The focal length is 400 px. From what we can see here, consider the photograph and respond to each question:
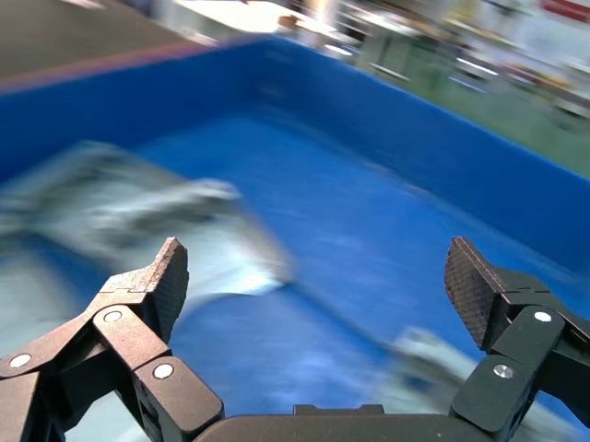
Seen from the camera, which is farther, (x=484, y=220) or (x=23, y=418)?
(x=484, y=220)

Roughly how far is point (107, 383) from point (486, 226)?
0.35 metres

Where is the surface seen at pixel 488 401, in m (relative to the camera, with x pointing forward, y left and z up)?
(0.072, -0.035, -0.033)

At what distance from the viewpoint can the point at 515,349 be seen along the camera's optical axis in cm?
8.7

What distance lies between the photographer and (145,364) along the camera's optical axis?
8.3 centimetres

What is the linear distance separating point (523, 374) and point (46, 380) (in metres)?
0.10

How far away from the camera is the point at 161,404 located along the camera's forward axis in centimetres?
7.2

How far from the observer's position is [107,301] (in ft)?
0.34

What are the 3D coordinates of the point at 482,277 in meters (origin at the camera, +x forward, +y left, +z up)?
(0.122, -0.057, -0.017)

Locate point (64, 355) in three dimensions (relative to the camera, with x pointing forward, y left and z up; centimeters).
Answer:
(9.0, 5.2, -3.1)

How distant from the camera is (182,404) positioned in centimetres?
7.2

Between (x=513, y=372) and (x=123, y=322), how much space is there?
0.281ft

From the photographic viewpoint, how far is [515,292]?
0.11 metres

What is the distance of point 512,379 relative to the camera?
7.7 centimetres

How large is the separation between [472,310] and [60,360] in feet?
0.38

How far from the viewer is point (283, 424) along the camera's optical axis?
65mm

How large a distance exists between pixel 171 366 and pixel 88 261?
194mm

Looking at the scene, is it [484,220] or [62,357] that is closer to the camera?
[62,357]

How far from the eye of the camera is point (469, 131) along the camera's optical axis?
34.6 cm

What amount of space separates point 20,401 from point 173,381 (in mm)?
28
